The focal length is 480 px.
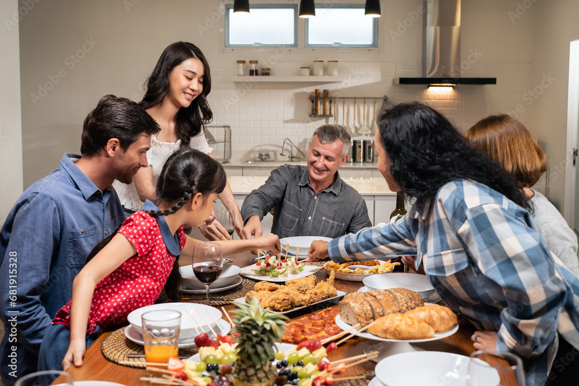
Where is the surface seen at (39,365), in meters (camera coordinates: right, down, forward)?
(-0.70, 0.49, 1.36)

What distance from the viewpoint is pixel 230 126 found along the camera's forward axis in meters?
6.77

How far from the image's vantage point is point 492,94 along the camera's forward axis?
21.9ft

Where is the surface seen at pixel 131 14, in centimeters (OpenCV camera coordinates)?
(-218, -246, 666)

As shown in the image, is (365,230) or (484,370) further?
(365,230)

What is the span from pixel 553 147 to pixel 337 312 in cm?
543

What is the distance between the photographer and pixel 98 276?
1.30 metres

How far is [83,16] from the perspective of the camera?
6664 mm

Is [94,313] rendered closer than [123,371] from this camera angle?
No

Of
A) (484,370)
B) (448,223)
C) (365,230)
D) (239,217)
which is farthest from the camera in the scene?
(239,217)

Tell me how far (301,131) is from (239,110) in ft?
2.99

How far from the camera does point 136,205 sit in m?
2.76

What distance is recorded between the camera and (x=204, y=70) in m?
2.70

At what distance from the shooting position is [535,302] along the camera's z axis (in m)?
1.11

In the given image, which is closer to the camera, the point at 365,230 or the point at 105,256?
the point at 105,256

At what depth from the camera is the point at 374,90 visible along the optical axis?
6699mm

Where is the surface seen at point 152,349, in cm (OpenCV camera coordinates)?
(-30, 34, 104)

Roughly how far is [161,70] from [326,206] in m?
1.23

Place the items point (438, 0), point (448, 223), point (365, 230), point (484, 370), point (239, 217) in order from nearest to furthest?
point (484, 370), point (448, 223), point (365, 230), point (239, 217), point (438, 0)

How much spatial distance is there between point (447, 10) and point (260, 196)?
187 inches

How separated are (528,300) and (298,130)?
5799mm

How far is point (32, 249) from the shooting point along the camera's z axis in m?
1.51

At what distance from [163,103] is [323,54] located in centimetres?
439
